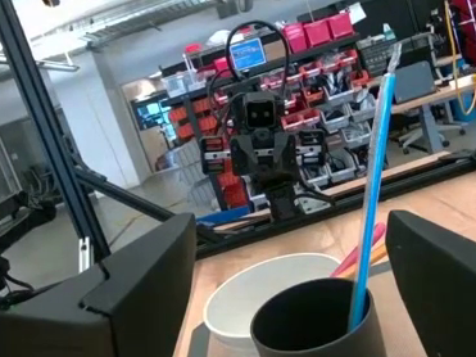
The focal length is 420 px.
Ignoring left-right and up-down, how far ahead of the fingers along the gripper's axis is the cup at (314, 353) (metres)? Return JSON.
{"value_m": 0.072}
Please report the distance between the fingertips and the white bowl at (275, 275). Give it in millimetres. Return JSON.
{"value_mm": 388}
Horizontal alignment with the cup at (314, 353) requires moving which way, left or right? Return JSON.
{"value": "right"}
